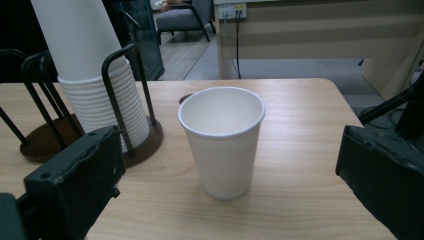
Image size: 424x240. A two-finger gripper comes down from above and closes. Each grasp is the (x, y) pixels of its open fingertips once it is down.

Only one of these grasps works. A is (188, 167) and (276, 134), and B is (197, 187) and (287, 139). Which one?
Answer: A

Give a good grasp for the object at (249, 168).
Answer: [[173, 137], [272, 130]]

